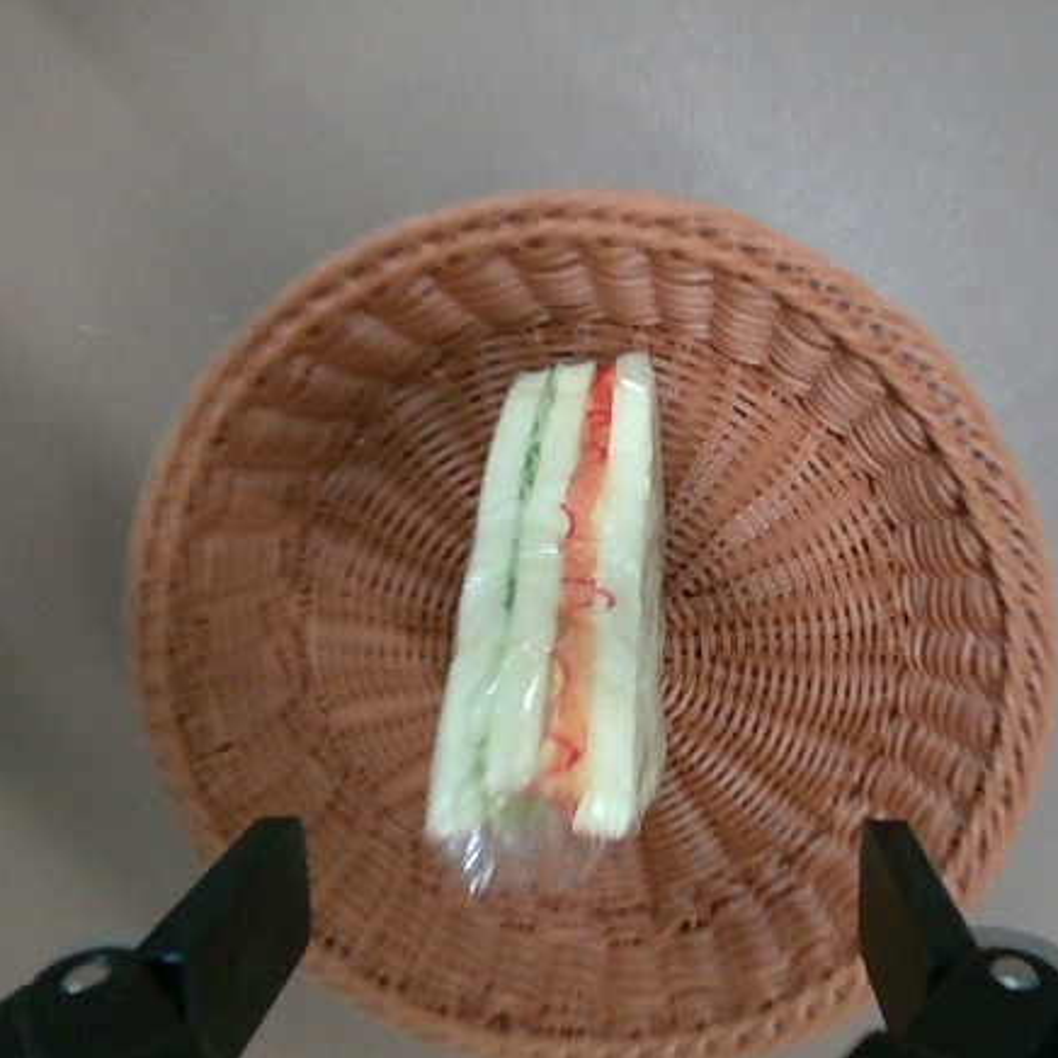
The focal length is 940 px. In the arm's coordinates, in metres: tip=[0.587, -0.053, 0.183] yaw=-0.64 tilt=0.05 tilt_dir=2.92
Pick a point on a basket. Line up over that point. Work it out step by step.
Basket: pixel (862, 605)
Going straight down, the gripper lands at: (626, 686)
Gap right in the image: about 0.074 m
Gap up in the image: about -0.004 m
Image right, in the arm's axes = (cos(yaw), sin(yaw)) = (cos(-0.64), sin(-0.64)) = (0.802, -0.597)
Image up, in the arm's axes = (-sin(yaw), cos(yaw)) = (0.597, 0.802)
Move = gap right * image right + gap up * image up = 0.074 * (0.802, -0.597) + (-0.004) * (0.597, 0.802) = (0.057, -0.047) m
Goal = tip + move = (0.587, -0.053) + (0.057, -0.047) = (0.644, -0.100) m
Distance to move = sqrt(0.057^2 + (-0.047)^2) = 0.074 m
Lined up before moving (within 0.02 m)? 0.074 >= 0.02, so no
